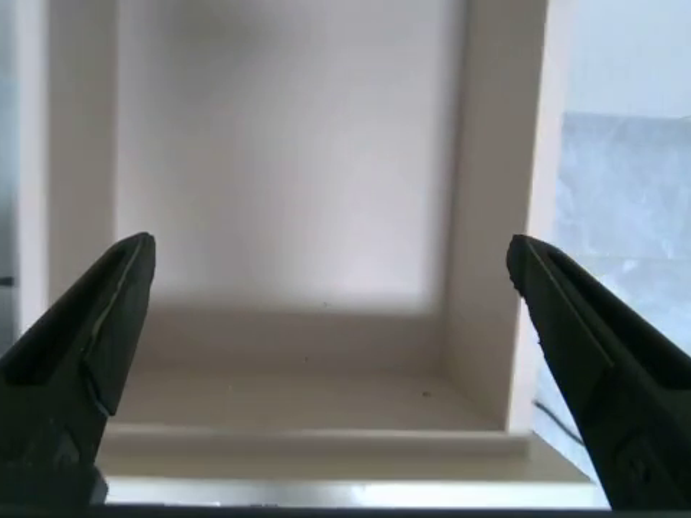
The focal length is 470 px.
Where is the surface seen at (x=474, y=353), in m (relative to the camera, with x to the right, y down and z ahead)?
(0.108, 0.081, 0.415)

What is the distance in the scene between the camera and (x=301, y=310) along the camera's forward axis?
0.456 meters

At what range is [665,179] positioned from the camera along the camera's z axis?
0.957 metres

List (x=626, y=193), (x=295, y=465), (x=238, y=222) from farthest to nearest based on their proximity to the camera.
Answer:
(x=626, y=193) > (x=238, y=222) > (x=295, y=465)

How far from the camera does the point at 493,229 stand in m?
0.393

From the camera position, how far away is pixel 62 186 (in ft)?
1.004

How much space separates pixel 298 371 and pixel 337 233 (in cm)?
13.9

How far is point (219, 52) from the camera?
1.340ft

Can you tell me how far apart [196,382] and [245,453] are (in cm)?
12.6

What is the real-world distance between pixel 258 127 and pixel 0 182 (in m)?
0.571

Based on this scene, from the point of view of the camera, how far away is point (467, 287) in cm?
43.8

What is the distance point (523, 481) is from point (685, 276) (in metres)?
0.890

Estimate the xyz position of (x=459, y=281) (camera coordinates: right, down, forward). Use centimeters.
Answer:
(10.5, 2.1, 45.2)

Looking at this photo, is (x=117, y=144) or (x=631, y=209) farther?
(x=631, y=209)

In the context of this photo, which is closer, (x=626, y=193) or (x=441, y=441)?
(x=441, y=441)

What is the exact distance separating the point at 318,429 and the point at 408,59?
32.8 centimetres

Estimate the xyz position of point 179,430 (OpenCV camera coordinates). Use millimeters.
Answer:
(-114, 118, 314)

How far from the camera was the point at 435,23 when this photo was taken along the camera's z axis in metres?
0.433

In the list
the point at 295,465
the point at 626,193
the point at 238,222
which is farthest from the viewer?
the point at 626,193

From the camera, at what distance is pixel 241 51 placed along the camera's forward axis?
0.412 metres

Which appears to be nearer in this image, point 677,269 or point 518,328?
point 518,328

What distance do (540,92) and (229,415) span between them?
31.7 cm

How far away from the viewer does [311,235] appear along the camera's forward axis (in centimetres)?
44.8
